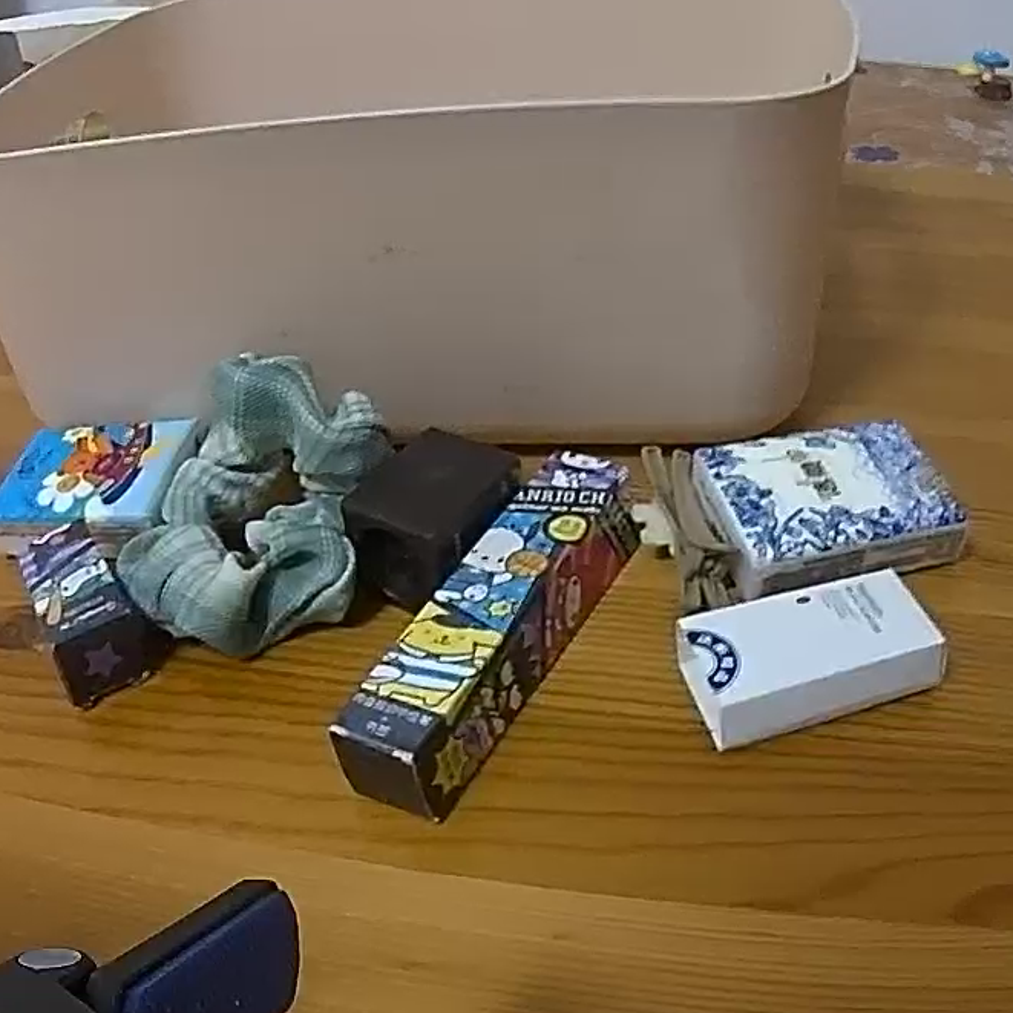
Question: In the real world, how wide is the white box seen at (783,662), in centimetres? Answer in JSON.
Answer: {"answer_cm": 3.3}

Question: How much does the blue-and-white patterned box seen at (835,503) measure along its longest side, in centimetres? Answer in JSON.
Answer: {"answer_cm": 6.5}

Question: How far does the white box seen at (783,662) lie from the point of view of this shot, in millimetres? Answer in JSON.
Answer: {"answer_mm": 270}

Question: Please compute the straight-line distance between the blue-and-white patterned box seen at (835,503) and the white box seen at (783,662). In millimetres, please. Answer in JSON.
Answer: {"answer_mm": 54}

